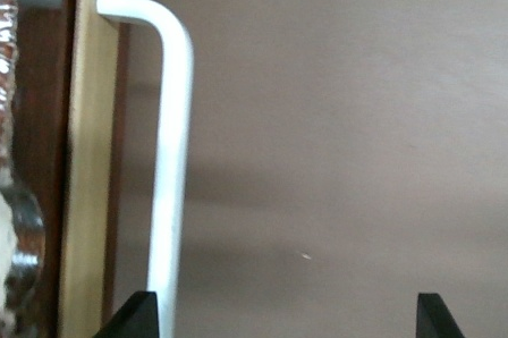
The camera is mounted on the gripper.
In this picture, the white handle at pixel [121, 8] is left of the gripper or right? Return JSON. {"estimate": "left"}
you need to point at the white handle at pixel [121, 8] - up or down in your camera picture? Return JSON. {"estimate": "up"}
